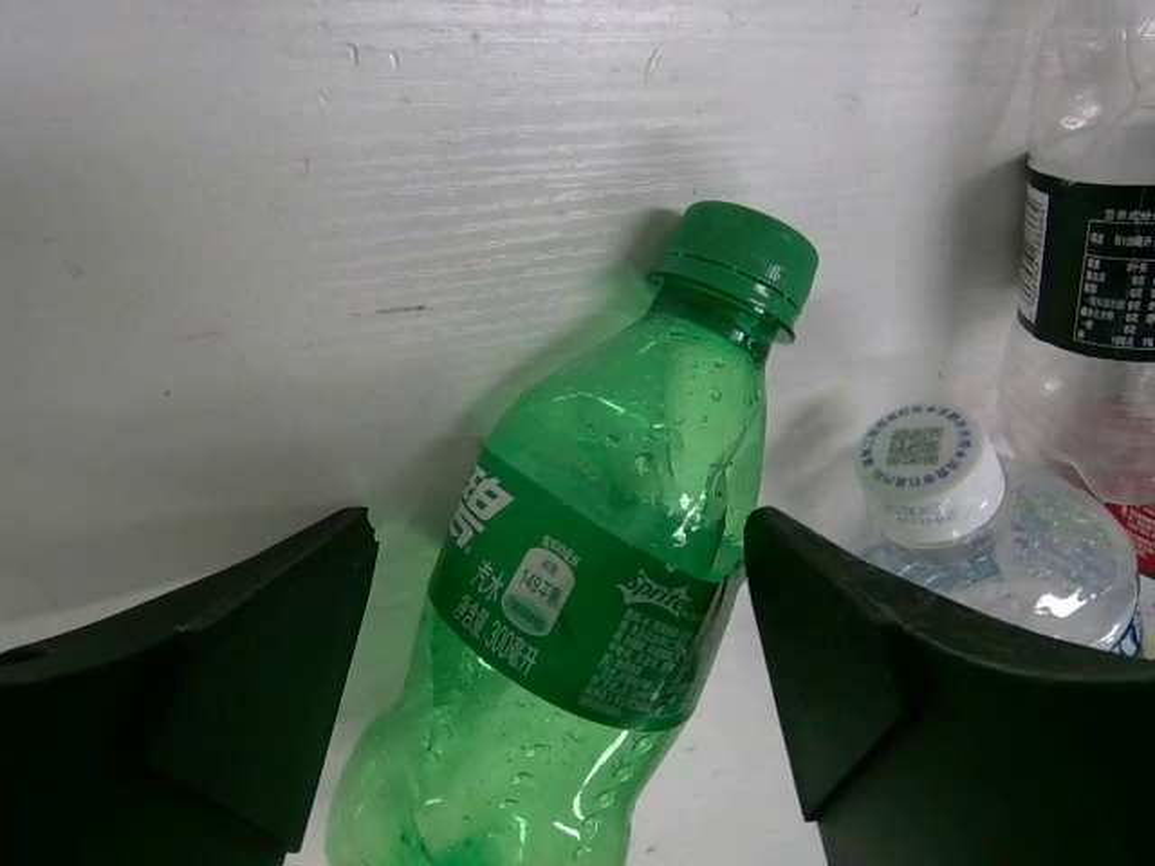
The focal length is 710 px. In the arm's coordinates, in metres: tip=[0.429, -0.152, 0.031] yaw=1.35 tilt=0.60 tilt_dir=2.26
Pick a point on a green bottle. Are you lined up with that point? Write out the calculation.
Green bottle: at (583, 590)
Spot straight below the gripper: (555, 519)
Offset right in the picture ≈ -0.006 m (measured parallel to the ground, though from here the point appears right of the landing spot)
Offset up in the picture ≈ 0.003 m
Picture right, in the arm's axes = (cos(yaw), sin(yaw)) = (cos(1.35), sin(1.35)) = (0.219, 0.976)
Picture up, in the arm's axes = (-sin(yaw), cos(yaw)) = (-0.976, 0.219)
Move = offset right × picture right + offset up × picture up = -0.006 × (0.219, 0.976) + 0.003 × (-0.976, 0.219) = (-0.004, -0.005) m
New position = tip + move = (0.429, -0.152) + (-0.004, -0.005) = (0.425, -0.157) m
Distance to move = √((-0.004)² + (-0.005)²) = 0.006 m
Lined up (within 0.02 m)? 0.006 < 0.02, so yes
